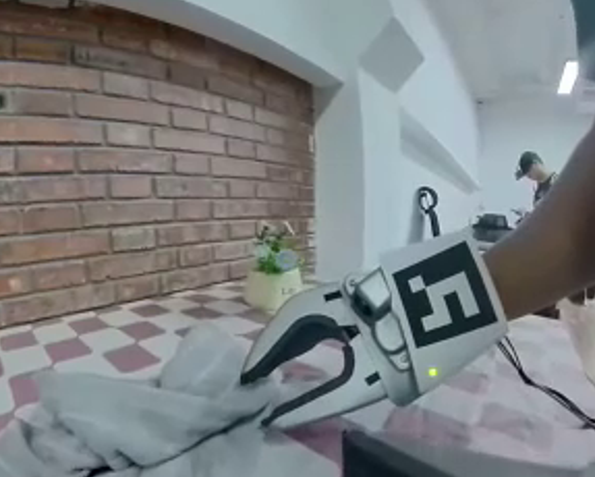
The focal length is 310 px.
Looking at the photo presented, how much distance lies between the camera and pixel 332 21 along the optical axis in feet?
3.77

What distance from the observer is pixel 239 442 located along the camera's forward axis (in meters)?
0.22

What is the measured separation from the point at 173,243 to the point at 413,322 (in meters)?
0.64

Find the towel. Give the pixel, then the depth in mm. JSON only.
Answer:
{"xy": [115, 475], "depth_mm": 160}

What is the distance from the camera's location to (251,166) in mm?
965

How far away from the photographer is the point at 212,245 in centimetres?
83.8

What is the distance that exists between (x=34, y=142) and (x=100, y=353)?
43.0 cm

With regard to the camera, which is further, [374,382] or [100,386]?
[374,382]

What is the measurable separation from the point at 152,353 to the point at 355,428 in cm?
28.7

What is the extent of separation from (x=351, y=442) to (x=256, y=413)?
0.17 metres

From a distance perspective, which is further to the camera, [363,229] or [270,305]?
[363,229]

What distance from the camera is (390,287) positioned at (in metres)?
0.23

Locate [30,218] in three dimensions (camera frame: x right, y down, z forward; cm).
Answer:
(-48.1, -5.5, 43.6)

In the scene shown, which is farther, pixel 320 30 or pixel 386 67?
pixel 386 67

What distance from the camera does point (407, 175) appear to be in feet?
7.48

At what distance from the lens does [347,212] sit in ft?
4.01

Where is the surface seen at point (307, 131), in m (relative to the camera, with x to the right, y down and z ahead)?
(0.052, -0.400, 1.226)

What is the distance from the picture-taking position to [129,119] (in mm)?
620
